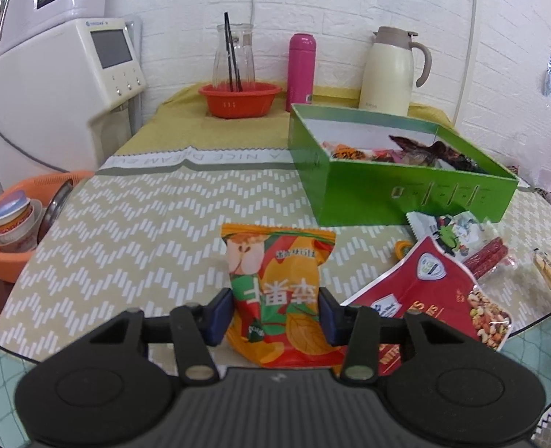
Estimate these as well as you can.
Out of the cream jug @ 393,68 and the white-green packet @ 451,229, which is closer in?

Looks like the white-green packet.

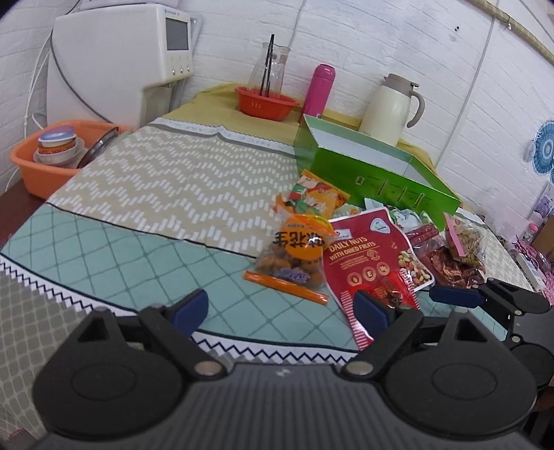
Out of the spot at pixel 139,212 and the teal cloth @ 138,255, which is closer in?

Looks like the teal cloth @ 138,255.

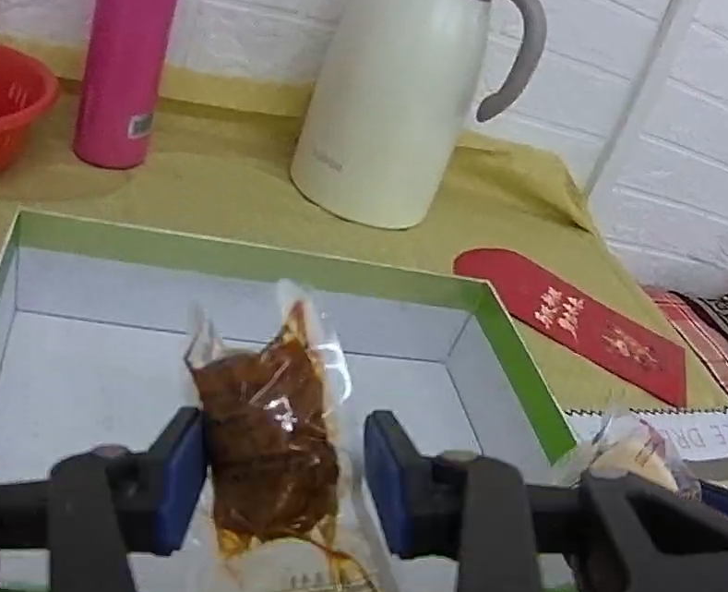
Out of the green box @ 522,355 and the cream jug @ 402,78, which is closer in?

Looks like the green box.

